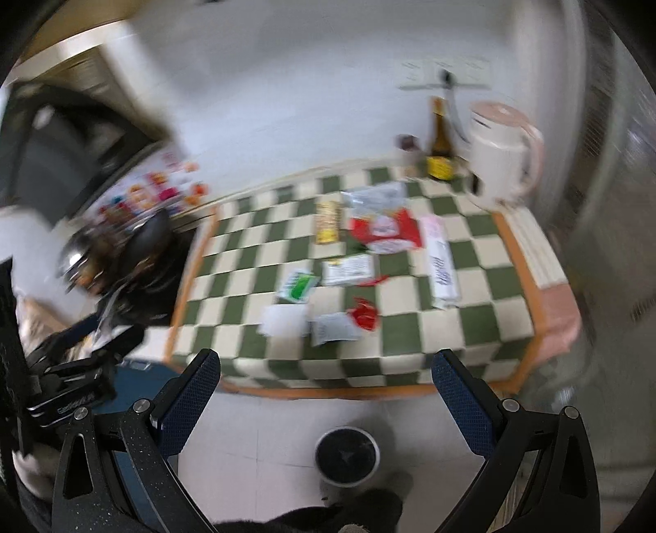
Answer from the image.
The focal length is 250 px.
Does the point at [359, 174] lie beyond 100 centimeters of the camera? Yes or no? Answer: No
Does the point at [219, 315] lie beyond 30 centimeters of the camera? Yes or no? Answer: Yes
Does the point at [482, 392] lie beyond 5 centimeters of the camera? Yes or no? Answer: Yes
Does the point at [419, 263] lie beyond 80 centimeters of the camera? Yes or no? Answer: No
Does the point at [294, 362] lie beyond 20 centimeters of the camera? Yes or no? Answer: Yes
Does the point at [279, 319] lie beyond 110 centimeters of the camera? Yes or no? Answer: No
